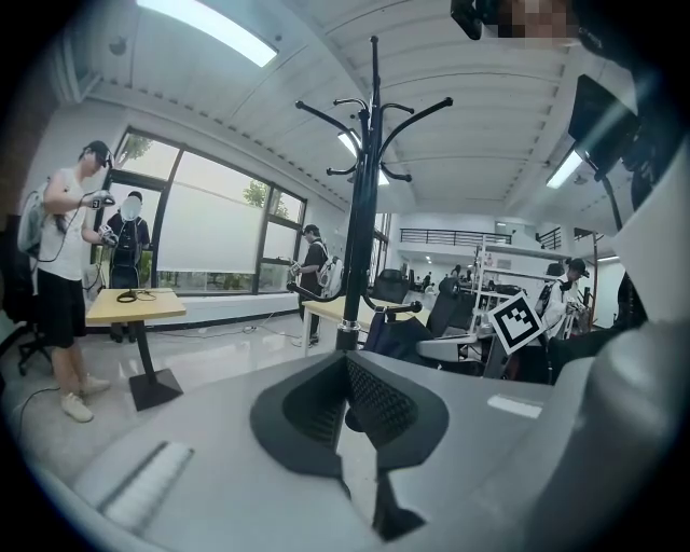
Prompt: Checking: how far is pixel column 251, row 233 from my camera right now in metres? Roughly is fine. Answer in a sentence.
Response: Measured from the camera, pixel column 251, row 233 is 2.7 m away.

Prompt: Checking: how far is pixel column 319, row 268 from my camera right now in metres? Roughly is fine. Answer in a sentence.
Response: Measured from the camera, pixel column 319, row 268 is 1.9 m away.

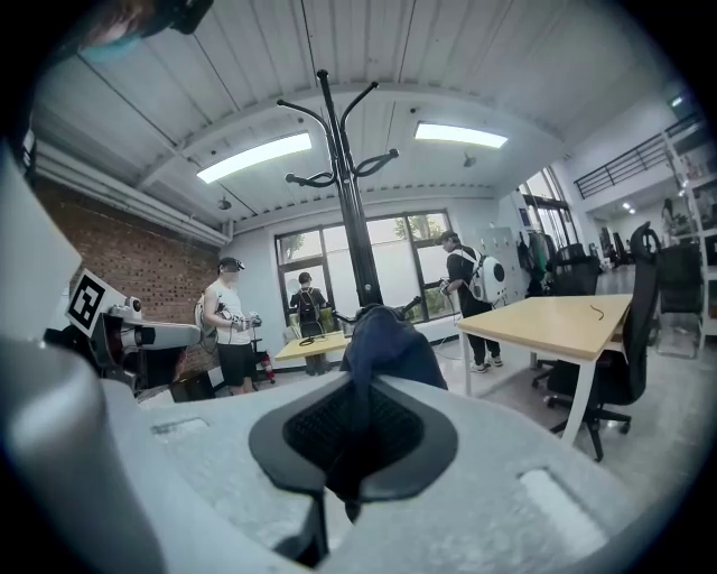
Prompt: Checking: how far is pixel column 501, row 391 from my camera right now in metres? Roughly is fine. Answer in a sentence.
Response: Measured from the camera, pixel column 501, row 391 is 1.1 m away.

Prompt: Checking: how far is pixel column 308, row 313 from my camera right now in metres? Roughly is fine. Answer in a sentence.
Response: Measured from the camera, pixel column 308, row 313 is 2.3 m away.

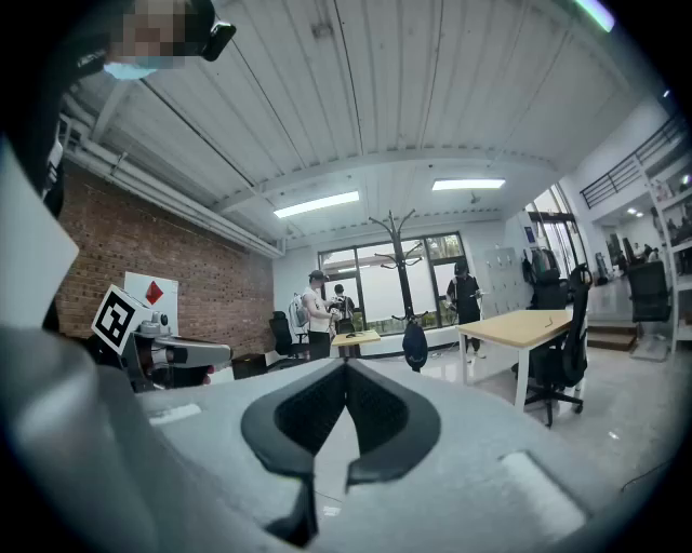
Prompt: Checking: how far is pixel column 403, row 311 from my camera right now in metres? Roughly is fine. Answer in a sentence.
Response: Measured from the camera, pixel column 403, row 311 is 3.6 m away.

Prompt: Checking: how far is pixel column 448, row 346 from my camera right now in metres? Roughly is fine. Answer in a sentence.
Response: Measured from the camera, pixel column 448, row 346 is 2.9 m away.

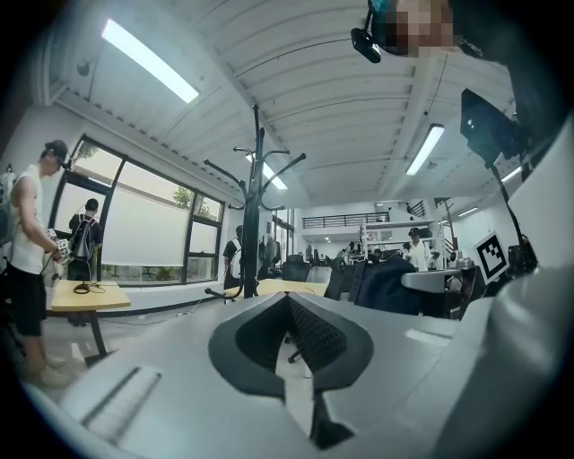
Prompt: Checking: how far is pixel column 398, row 211 from my camera right now in metres? Roughly is fine. Answer in a sentence.
Response: Measured from the camera, pixel column 398, row 211 is 5.9 m away.

Prompt: Checking: how far is pixel column 170, row 208 from my camera right now in metres? Roughly is fine. Answer in a sentence.
Response: Measured from the camera, pixel column 170, row 208 is 2.3 m away.

